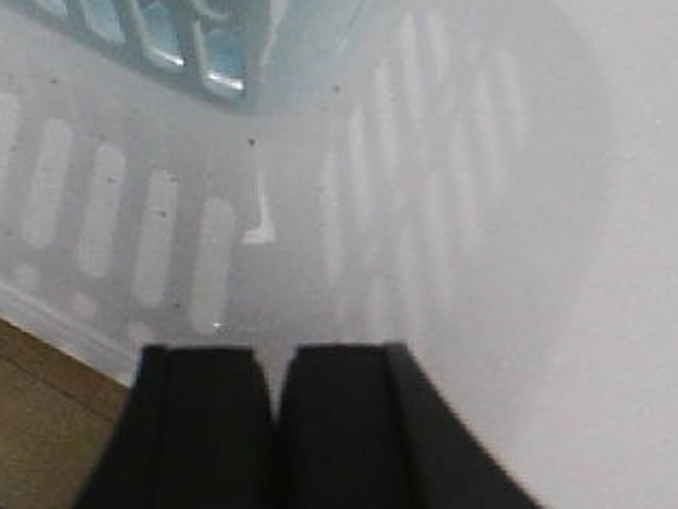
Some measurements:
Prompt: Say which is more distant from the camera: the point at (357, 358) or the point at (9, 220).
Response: the point at (9, 220)

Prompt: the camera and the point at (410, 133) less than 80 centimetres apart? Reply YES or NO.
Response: YES

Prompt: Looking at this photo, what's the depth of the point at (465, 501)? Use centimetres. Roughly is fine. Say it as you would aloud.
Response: nine centimetres

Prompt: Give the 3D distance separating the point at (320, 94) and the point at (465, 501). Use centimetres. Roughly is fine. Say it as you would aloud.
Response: twenty-six centimetres

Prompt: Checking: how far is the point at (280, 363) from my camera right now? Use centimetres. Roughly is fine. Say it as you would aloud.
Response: thirty-two centimetres

